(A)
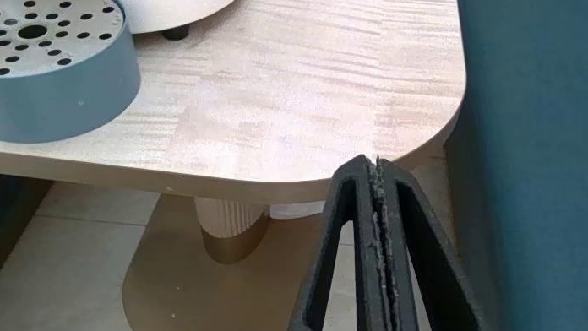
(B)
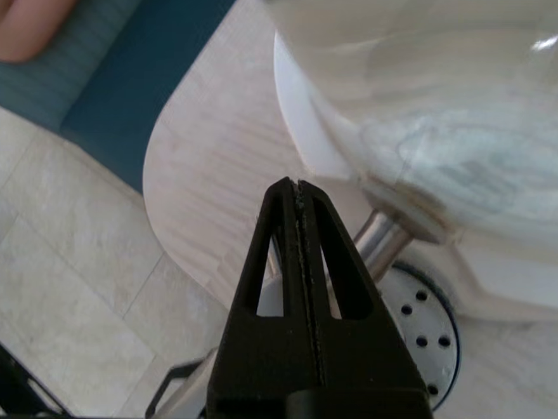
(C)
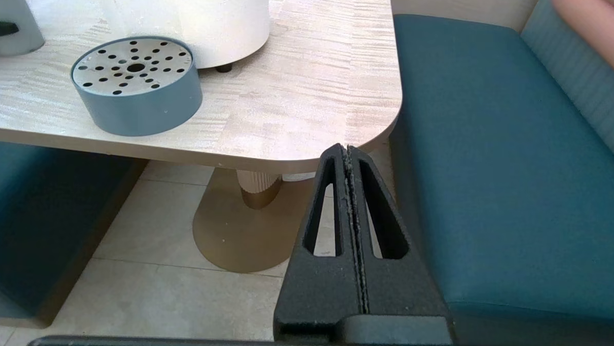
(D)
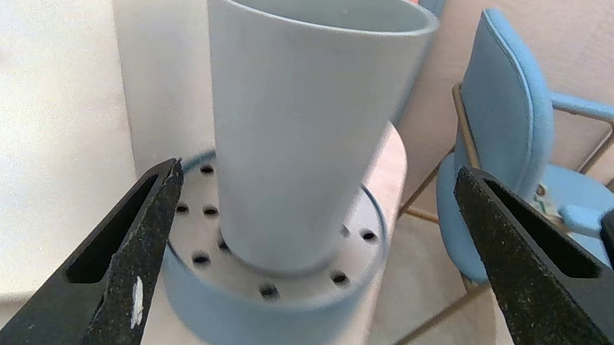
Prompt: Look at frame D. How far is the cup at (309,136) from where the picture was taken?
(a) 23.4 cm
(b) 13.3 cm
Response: b

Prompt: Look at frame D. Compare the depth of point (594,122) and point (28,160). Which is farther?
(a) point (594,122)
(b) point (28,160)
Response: a

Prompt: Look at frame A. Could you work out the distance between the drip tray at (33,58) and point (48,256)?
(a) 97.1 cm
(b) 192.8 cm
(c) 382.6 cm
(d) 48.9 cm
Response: a

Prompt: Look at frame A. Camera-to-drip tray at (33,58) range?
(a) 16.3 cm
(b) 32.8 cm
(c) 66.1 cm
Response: b

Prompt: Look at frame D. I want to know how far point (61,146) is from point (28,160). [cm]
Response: 1.5 cm

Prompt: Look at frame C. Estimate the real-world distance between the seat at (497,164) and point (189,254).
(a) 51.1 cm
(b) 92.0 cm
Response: b

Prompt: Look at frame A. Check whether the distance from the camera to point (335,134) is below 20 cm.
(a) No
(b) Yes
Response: a

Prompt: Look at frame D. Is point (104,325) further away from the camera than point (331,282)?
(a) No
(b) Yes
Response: a

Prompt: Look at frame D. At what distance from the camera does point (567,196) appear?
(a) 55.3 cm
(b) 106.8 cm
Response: b

